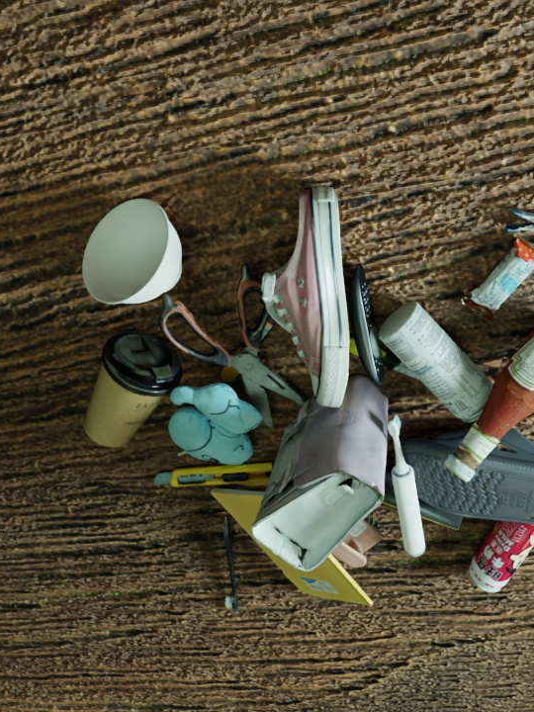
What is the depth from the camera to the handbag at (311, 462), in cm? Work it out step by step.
Opposite edges: (364, 377), (298, 569)
Physical size across the view ≈ 22.7 cm
Apparent size = √((364 - 298)² + (569 - 377)²) = 203 px
Focal length ≈ 910 px
Depth = focal length × physical size / apparent size = 910 × 22.7 / 203 = 101.8 cm
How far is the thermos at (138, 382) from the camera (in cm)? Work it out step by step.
Opposite edges: (148, 334), (117, 447)
Physical size across the view ≈ 13.6 cm
Apparent size = √((148 - 117)² + (447 - 334)²) = 117 px
Depth = focal length × physical size / apparent size = 910 × 13.6 / 117 = 105.8 cm
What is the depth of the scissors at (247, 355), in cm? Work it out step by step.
Opposite edges: (243, 266), (296, 404)
Physical size across the view ≈ 16.7 cm
Apparent size = √((296 - 243)² + (404 - 266)²) = 148 px
Depth = focal length × physical size / apparent size = 910 × 16.7 / 148 = 102.7 cm
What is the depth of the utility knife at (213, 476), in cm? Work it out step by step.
Opposite edges: (156, 475), (269, 474)
Physical size across the view ≈ 14.4 cm
Apparent size = √((269 - 156)² + (475 - 474)²) = 113 px
Depth = focal length × physical size / apparent size = 910 × 14.4 / 113 = 116.0 cm
